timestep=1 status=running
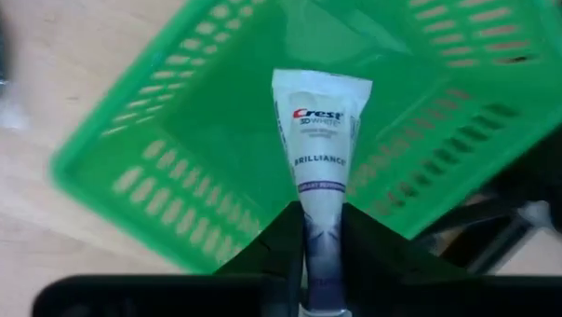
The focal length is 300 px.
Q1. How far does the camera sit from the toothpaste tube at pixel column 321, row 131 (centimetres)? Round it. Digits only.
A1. 10

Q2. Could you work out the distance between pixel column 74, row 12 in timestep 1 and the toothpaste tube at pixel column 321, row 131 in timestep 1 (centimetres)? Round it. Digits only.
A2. 11

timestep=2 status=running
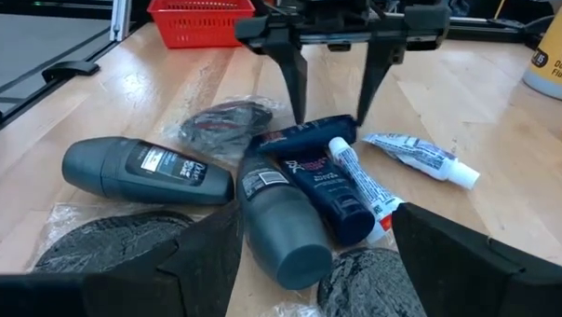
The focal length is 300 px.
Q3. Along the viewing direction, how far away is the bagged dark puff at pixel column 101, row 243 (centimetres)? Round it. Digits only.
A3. 18

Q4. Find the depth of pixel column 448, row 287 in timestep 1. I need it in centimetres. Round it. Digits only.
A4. 4

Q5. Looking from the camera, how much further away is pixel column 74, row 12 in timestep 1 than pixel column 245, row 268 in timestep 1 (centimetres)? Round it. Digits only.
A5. 6

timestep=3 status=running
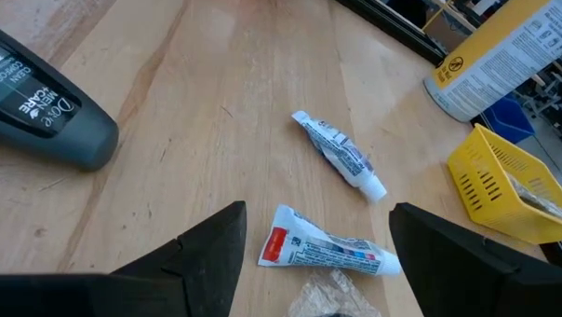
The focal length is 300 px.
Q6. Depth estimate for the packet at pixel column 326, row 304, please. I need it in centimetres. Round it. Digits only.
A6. 18

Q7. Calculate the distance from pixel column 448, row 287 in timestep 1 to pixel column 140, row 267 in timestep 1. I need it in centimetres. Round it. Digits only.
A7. 17

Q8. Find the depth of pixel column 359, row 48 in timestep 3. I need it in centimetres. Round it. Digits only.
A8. 45

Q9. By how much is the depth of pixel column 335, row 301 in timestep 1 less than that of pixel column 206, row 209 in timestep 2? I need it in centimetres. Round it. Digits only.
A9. 13

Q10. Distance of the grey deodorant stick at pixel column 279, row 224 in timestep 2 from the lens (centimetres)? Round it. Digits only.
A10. 16

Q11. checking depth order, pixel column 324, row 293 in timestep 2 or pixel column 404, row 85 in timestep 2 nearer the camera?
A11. pixel column 324, row 293 in timestep 2

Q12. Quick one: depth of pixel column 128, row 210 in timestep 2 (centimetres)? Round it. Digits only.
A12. 21

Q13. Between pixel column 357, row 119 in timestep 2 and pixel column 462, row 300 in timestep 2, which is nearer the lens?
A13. pixel column 462, row 300 in timestep 2

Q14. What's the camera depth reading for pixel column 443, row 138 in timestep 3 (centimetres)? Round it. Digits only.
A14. 42

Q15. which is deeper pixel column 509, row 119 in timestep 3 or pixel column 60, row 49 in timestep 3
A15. pixel column 509, row 119 in timestep 3

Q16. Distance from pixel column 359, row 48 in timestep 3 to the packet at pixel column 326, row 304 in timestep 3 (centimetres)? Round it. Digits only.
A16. 38

